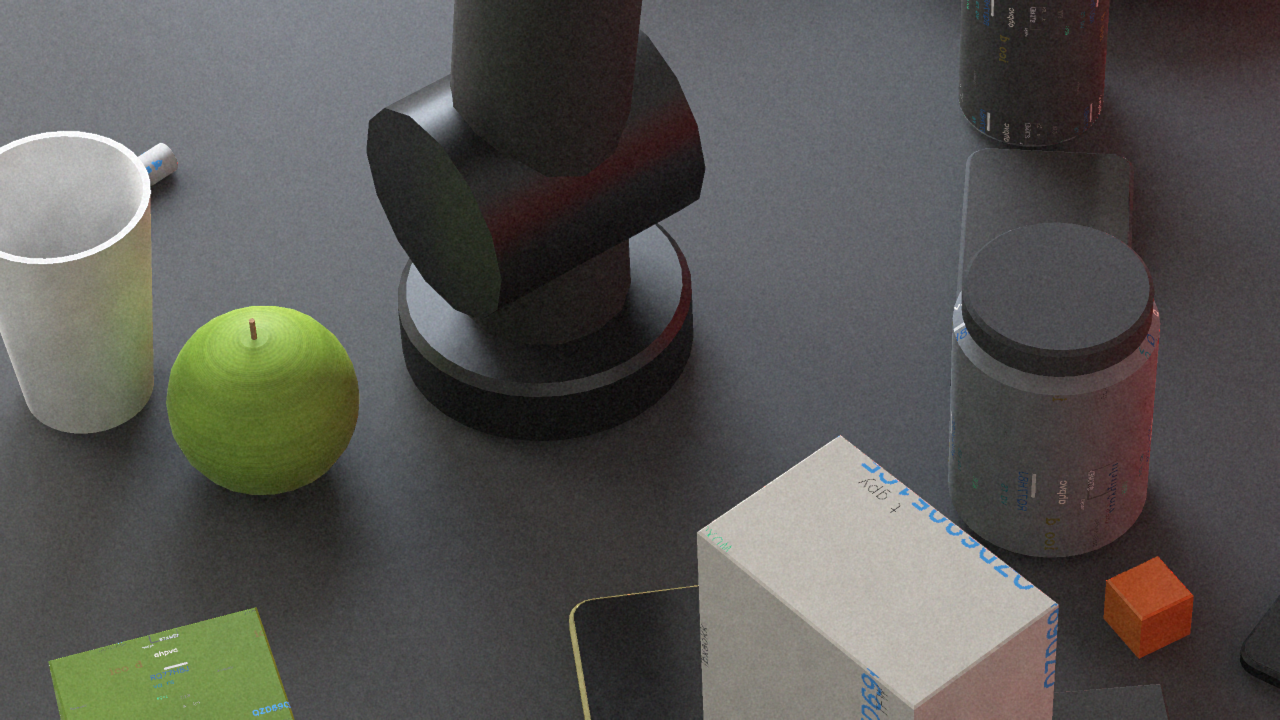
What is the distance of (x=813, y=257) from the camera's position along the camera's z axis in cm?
182.0

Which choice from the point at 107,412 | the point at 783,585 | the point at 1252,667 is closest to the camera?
the point at 783,585

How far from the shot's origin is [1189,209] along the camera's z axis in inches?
72.18

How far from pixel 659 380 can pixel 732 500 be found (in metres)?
0.07

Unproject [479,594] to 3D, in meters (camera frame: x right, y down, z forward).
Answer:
(-0.066, 0.096, 1.688)

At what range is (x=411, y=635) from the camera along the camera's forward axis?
1.67m

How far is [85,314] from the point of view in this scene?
5.576 ft

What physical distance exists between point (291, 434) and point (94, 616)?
0.11 m

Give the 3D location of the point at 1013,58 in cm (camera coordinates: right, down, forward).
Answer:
(16.6, -13.4, 182.4)

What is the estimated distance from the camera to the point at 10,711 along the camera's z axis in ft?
5.42

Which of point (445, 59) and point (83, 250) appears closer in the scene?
point (83, 250)

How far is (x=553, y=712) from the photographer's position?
5.391 ft

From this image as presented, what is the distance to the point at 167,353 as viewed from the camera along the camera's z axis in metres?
1.79

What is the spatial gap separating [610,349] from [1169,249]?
0.26 meters

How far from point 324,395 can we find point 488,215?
108 millimetres

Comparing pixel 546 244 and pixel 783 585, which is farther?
pixel 546 244

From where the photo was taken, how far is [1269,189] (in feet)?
6.04
